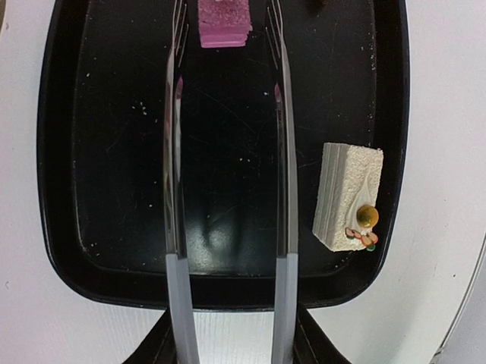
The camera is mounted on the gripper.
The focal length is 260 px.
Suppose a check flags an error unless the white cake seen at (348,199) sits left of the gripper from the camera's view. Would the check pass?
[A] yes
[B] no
[B] no
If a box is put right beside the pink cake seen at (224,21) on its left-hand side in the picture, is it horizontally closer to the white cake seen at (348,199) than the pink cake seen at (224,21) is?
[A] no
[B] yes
[A] no
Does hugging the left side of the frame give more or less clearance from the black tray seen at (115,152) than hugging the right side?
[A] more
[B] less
[B] less
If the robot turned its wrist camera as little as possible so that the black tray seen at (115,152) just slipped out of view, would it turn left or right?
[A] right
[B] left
[A] right
